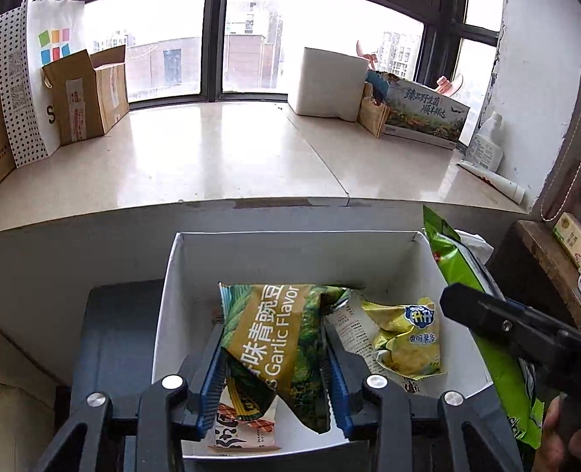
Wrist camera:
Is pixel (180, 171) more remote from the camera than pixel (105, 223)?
yes
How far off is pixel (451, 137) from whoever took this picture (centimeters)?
64.8
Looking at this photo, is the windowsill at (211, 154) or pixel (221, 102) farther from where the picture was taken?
pixel (221, 102)
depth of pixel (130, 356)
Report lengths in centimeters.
25.3
